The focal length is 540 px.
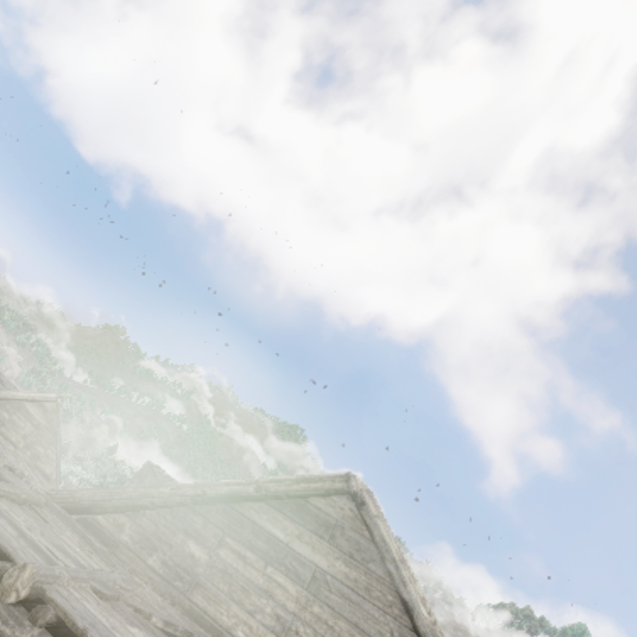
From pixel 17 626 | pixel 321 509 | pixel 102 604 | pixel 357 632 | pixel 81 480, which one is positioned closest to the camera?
pixel 17 626

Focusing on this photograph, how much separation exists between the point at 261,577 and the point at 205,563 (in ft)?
2.90

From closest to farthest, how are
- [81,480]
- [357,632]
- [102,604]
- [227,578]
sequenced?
1. [102,604]
2. [357,632]
3. [227,578]
4. [81,480]

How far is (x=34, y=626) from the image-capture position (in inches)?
208

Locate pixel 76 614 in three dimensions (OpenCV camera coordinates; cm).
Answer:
(-263, 321, 545)

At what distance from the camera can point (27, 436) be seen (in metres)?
23.7

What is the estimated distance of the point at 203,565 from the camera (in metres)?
7.89

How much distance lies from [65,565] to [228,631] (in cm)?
244

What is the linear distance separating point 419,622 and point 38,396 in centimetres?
2181

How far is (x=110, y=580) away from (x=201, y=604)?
55.4 inches

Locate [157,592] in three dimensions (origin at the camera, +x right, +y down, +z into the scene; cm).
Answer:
(-243, 409, 770)

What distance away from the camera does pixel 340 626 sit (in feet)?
23.9

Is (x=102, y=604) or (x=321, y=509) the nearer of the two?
(x=102, y=604)

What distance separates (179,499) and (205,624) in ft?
6.11

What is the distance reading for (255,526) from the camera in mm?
8190

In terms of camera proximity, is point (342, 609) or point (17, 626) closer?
point (17, 626)

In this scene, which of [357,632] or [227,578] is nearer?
[357,632]

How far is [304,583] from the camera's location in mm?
7633

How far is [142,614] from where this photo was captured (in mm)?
6657

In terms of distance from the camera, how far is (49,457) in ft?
82.3

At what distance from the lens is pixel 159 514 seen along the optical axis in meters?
8.44

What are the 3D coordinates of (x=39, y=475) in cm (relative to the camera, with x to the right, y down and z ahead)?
(-1357, 769, 2427)

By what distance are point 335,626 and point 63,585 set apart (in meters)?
3.59
